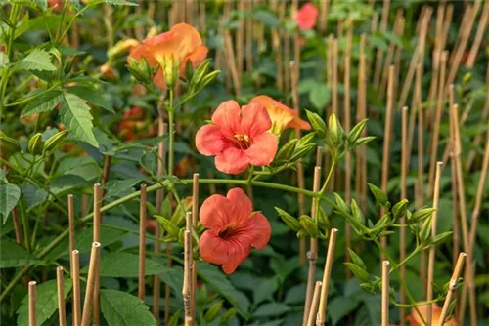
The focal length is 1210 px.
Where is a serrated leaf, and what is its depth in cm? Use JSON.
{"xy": [124, 265], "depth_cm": 103.3}
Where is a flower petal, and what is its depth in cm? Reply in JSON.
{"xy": [216, 213], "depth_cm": 95.9}
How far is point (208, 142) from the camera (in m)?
0.975
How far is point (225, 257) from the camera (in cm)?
95.8
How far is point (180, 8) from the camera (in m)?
1.763
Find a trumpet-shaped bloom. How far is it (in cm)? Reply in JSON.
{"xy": [231, 229], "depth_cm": 97.9}
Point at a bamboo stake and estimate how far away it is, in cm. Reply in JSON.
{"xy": [347, 131], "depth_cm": 148.2}
